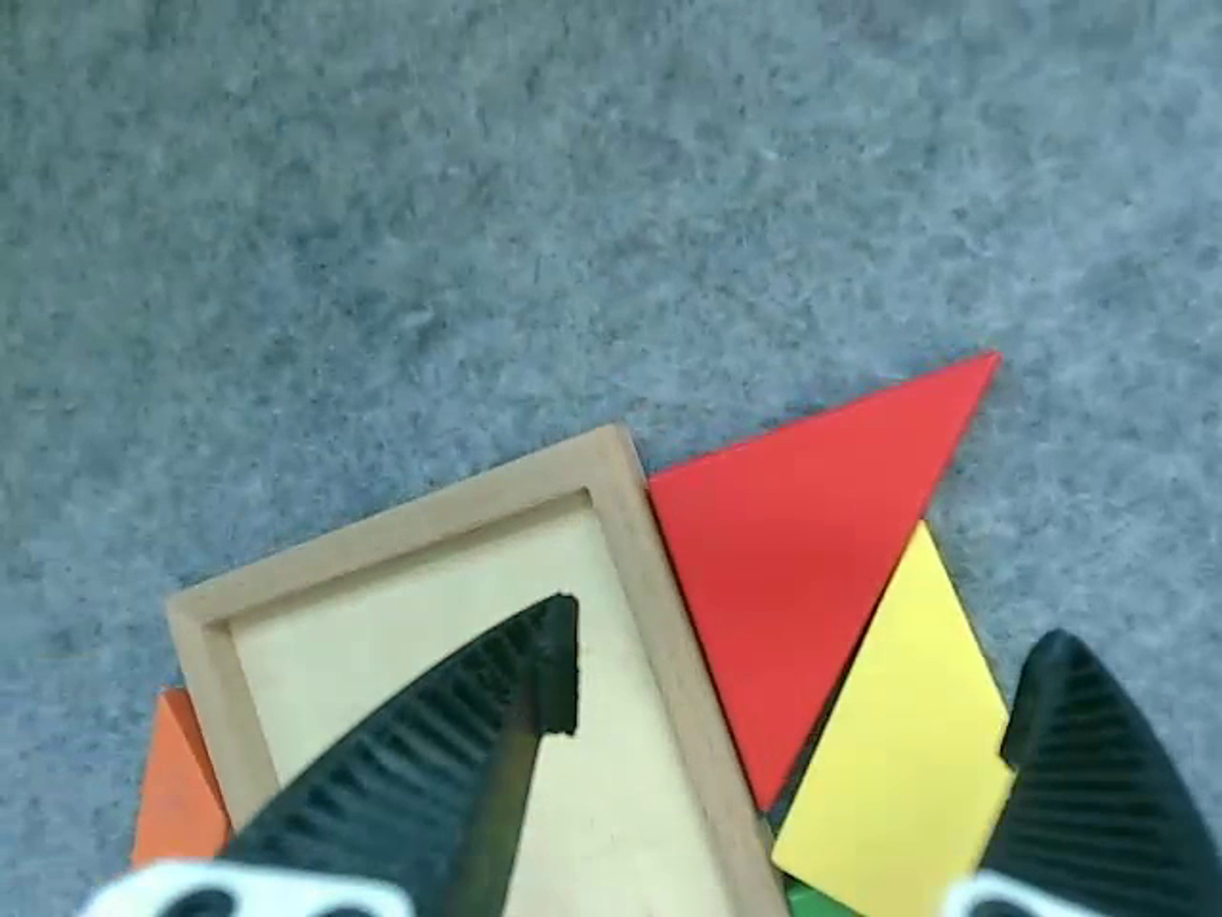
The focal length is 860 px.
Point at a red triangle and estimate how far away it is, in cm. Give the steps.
Pixel: (787, 526)
Endpoints: (664, 471), (885, 583)
Size in the image = √((885 − 664)² + (583 − 471)²) = 248 px
Real size ≈ 4.6 cm
Depth = focal length × real size / size in the image = 860 × 4.6 / 248 = 16.0 cm
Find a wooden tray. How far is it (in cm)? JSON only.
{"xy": [298, 640], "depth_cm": 20.1}
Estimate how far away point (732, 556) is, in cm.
16.6
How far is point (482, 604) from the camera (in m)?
0.188
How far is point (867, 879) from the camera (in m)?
0.154
